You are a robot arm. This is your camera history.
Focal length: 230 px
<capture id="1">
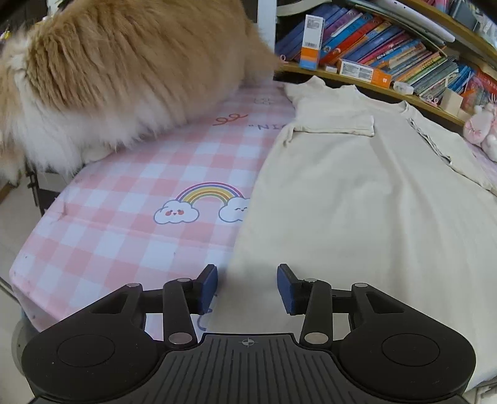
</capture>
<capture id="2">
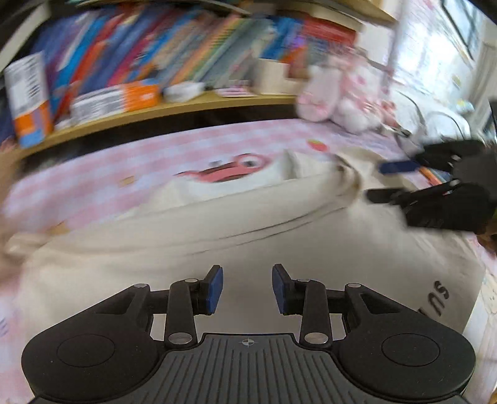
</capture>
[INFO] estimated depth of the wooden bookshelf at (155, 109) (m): 0.324
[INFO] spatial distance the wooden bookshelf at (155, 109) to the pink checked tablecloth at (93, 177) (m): 0.150
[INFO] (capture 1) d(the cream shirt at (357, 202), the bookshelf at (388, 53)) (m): 0.521
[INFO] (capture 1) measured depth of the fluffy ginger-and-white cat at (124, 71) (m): 0.204
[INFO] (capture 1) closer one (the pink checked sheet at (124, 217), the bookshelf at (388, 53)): pink checked sheet
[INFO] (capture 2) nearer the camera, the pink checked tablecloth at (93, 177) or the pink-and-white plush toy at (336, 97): pink checked tablecloth
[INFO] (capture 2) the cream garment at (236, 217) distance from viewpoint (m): 0.229
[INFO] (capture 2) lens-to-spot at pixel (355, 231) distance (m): 0.243
